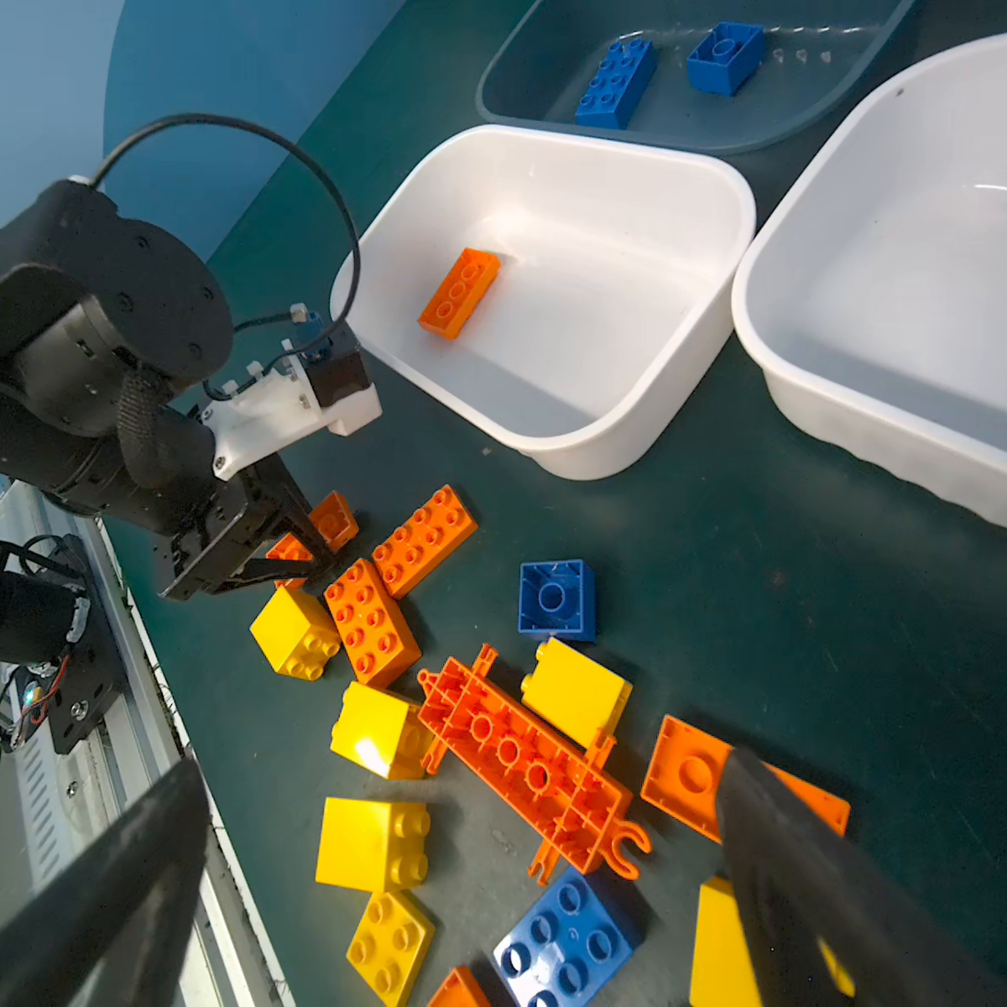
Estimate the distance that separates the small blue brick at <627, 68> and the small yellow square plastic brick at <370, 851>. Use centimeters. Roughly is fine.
around 47 centimeters
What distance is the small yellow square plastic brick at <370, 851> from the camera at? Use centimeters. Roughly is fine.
around 25 centimeters
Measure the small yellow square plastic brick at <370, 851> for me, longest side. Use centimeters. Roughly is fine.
around 5 centimeters
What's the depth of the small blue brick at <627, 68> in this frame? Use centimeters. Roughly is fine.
around 39 centimeters
